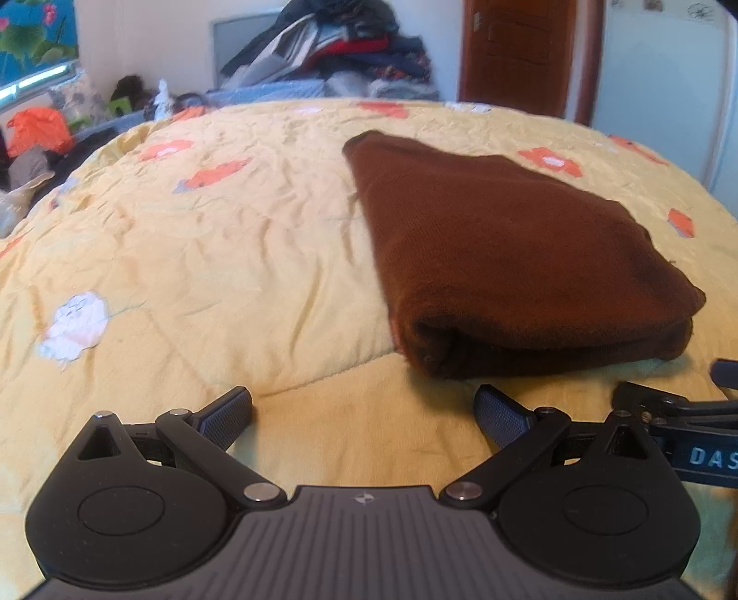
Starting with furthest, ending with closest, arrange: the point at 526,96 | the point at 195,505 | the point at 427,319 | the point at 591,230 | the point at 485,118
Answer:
1. the point at 526,96
2. the point at 485,118
3. the point at 591,230
4. the point at 427,319
5. the point at 195,505

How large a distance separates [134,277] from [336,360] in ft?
0.527

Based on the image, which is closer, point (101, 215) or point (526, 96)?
point (101, 215)

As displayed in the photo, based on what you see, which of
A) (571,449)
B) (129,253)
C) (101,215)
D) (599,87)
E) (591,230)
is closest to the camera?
(571,449)

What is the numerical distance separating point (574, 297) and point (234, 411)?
15.7 cm

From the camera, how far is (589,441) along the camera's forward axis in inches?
3.09

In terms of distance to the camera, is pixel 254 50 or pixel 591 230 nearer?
pixel 591 230

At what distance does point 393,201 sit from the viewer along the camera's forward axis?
20.4cm

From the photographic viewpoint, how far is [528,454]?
7.0 centimetres

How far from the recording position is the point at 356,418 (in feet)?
0.455

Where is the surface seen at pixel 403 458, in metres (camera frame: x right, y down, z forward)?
(0.015, 0.058, 0.125)

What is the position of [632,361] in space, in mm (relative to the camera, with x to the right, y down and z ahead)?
(145, 29, 143)

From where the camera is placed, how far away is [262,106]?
0.592 metres

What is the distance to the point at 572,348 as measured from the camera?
0.453 feet

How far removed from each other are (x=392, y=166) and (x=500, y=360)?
6.90 inches

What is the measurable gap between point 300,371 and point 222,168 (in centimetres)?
28.8

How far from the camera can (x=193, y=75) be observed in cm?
188.3

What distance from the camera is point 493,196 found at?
203 mm

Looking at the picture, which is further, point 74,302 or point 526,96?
point 526,96

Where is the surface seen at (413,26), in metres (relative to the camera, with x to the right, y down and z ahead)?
(0.319, -1.828, 1.668)

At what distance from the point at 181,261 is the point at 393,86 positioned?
74.41 inches

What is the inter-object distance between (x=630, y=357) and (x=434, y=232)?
0.125m

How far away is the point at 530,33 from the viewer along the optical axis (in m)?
1.611
